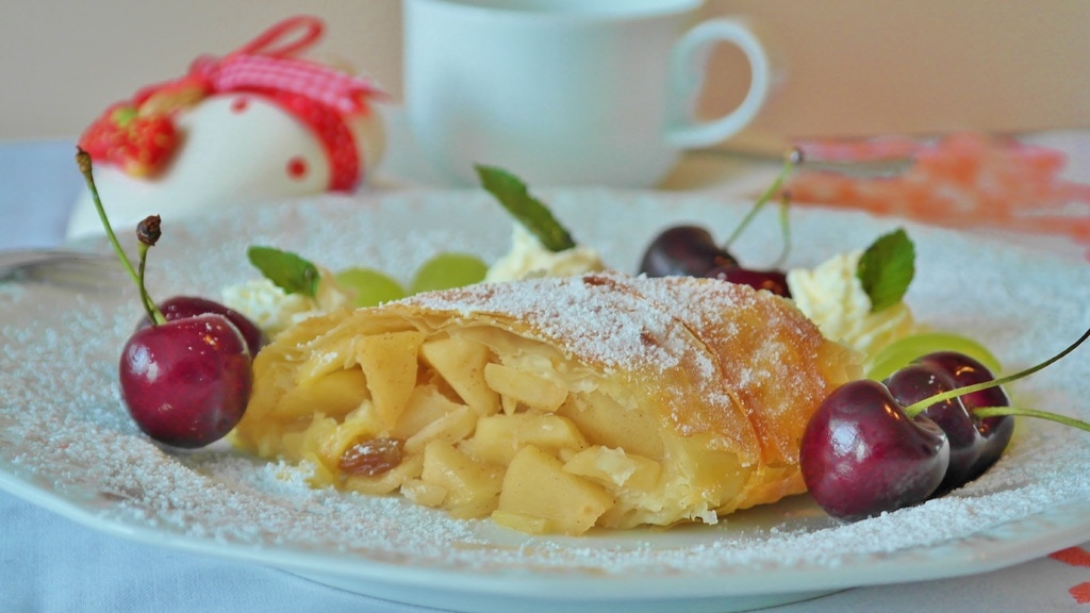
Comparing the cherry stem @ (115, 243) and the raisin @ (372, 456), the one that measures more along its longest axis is the cherry stem.
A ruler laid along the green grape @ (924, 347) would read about 24 mm.
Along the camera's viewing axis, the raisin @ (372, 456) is 358 mm out.
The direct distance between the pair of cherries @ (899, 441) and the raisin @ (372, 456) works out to 98 mm.
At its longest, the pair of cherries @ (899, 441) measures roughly 38 mm.
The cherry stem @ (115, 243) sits 355 mm from the camera.
